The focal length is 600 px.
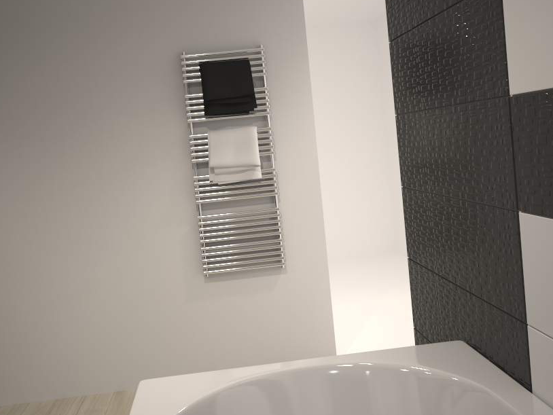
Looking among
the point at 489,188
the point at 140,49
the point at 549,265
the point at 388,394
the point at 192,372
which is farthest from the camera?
the point at 192,372

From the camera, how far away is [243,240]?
3.51 m

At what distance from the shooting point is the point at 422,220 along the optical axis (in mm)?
2182

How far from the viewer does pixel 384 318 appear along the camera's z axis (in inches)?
175

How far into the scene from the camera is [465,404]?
1629 millimetres

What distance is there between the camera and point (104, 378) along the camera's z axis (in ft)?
11.5

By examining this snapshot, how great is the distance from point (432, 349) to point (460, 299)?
0.18 metres

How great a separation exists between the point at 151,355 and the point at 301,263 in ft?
3.35

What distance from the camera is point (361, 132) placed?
6.56 metres

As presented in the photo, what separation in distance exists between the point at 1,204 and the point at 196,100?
4.10 ft

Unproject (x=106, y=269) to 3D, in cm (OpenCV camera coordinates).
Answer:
(-98, 36, 344)

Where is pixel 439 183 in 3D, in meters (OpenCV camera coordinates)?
(0.53, -0.08, 1.97)

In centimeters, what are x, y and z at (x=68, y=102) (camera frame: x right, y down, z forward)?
(-117, -59, 332)

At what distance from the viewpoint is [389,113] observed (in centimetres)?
636

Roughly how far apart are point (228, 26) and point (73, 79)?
3.04 feet

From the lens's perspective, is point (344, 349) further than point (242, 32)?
Yes

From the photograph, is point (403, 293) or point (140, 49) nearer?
point (140, 49)

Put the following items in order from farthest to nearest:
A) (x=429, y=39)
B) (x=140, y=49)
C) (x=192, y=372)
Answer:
(x=192, y=372) > (x=140, y=49) > (x=429, y=39)

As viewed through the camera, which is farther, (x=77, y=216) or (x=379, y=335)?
(x=379, y=335)

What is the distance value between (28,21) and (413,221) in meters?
2.38

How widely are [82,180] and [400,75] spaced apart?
6.44 ft

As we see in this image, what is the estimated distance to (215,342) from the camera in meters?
3.55

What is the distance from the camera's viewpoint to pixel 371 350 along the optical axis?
3831mm
